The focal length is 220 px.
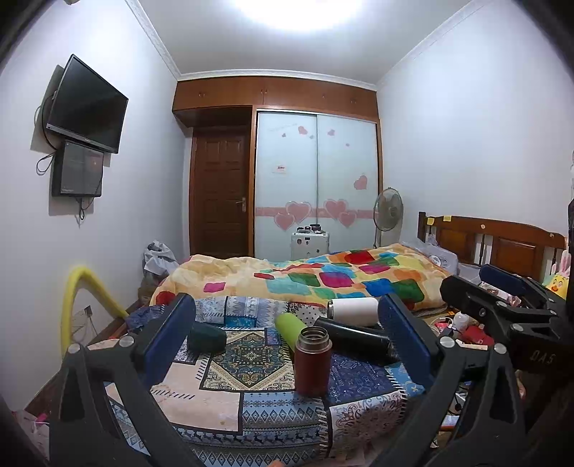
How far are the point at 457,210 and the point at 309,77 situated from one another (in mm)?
2164

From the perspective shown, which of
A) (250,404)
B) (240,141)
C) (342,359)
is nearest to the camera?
(250,404)

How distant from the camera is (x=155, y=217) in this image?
1.949 m

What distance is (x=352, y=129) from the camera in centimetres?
234.2

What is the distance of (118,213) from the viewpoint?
1293 mm

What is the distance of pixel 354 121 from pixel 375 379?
8.670ft

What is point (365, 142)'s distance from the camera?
2.372 meters

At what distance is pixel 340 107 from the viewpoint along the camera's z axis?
7.488 feet

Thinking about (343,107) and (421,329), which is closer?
(421,329)

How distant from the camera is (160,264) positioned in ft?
5.442

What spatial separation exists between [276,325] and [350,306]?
0.641 ft

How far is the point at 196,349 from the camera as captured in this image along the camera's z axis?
398 millimetres

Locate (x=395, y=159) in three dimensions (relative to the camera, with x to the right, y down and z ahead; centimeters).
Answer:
(116.8, -78.4, 211.5)

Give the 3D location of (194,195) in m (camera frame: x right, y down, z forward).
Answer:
(-1.284, -0.494, 2.808)

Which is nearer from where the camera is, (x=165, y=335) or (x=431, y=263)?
(x=165, y=335)

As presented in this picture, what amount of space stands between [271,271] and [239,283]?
312 mm

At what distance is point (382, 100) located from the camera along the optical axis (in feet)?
7.113

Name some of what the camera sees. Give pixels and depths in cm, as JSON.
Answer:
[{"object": "green cup", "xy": [289, 325], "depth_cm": 47.5}, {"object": "black flask", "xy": [353, 339], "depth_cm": 41.4}, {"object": "white flask", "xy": [353, 310], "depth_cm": 52.2}, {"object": "colourful blanket", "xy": [323, 276], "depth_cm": 104.9}, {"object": "dark red flask", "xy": [312, 363], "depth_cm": 28.7}, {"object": "dark teal cup", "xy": [207, 336], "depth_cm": 41.1}]
